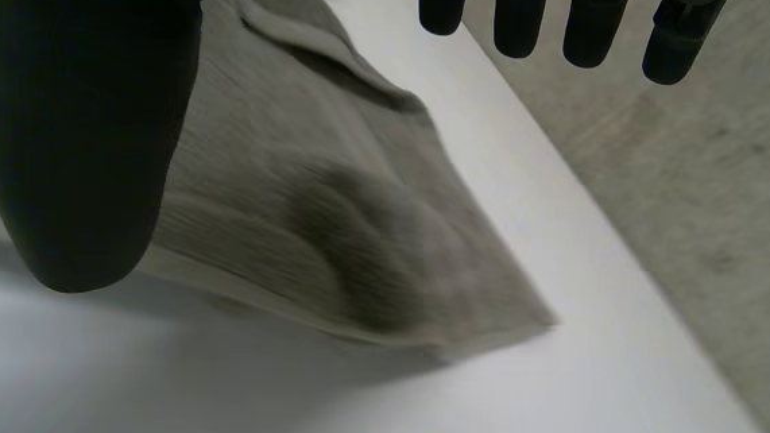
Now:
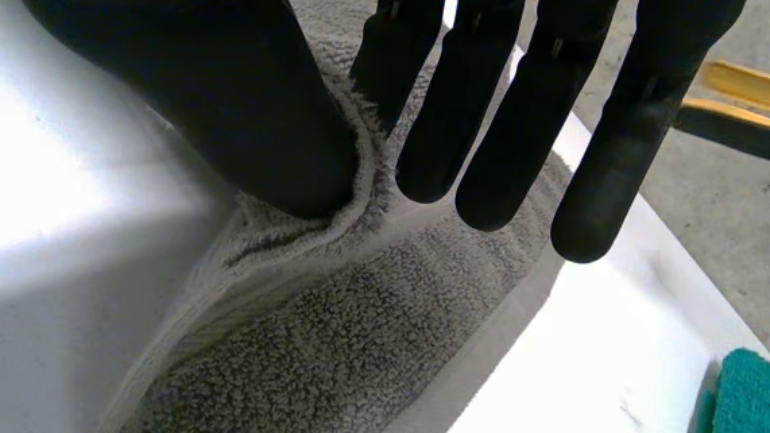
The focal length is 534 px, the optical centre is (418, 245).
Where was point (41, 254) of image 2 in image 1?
out of view
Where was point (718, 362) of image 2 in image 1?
out of view
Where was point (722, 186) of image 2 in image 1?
out of view
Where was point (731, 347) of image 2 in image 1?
out of view
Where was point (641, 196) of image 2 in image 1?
[736, 399]
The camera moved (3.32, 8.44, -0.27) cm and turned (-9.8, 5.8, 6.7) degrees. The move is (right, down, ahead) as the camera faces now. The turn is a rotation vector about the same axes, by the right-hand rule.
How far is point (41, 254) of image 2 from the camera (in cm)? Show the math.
Match in image 1: out of view, so can't triangulate
Depth by eye ≈ 13.5 cm
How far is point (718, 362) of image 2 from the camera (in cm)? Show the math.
Match in image 1: out of view, so can't triangulate
Depth by eye ≈ 44.0 cm
